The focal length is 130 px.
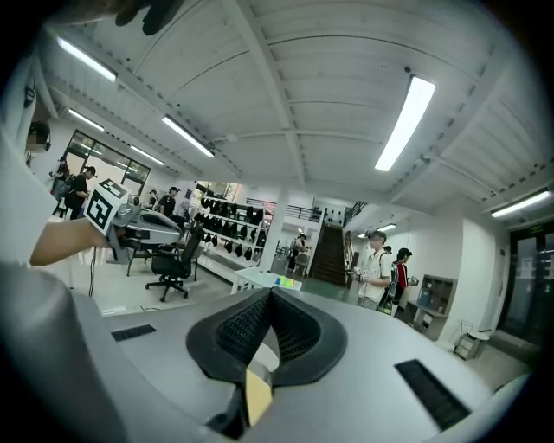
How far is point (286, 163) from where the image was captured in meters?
2.610

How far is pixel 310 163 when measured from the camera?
7.858ft

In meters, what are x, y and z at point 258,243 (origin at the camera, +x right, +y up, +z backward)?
(-0.376, -0.461, -2.880)

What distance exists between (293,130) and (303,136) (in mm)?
383

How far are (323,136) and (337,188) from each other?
140.4 centimetres

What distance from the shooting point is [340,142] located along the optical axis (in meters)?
1.647

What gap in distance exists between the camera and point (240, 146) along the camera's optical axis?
7.822 feet

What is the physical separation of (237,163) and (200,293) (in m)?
2.984

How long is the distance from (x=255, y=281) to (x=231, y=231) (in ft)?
5.525

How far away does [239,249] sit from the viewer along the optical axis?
2.627 meters

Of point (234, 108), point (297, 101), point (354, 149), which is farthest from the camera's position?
point (354, 149)

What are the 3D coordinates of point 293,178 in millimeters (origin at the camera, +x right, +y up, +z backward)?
(429, 1073, -3082)

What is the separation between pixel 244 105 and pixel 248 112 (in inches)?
4.85

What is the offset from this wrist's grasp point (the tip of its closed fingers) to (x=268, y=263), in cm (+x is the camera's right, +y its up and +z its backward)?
(-14.0, -85.9, -276.2)

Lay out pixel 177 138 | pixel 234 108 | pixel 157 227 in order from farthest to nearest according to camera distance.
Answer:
pixel 177 138
pixel 234 108
pixel 157 227

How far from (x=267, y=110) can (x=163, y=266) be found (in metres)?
2.517

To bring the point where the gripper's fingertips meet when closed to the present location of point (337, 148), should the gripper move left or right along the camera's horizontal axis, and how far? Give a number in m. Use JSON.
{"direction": "right", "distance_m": 0.974}

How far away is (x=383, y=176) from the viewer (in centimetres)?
195.3

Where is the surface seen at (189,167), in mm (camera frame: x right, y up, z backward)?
(-2827, 1822, -3681)

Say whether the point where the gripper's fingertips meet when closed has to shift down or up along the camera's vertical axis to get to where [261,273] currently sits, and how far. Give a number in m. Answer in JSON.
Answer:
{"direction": "down", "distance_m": 0.635}

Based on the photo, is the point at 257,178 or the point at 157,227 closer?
the point at 157,227

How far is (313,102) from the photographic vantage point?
1.178 metres

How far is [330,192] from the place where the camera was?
2806mm

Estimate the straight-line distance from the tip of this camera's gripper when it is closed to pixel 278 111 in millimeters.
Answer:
1735

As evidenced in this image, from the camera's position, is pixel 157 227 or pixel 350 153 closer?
pixel 157 227

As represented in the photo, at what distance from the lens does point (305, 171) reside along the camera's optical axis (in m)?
2.739

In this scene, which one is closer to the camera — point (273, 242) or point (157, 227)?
point (157, 227)
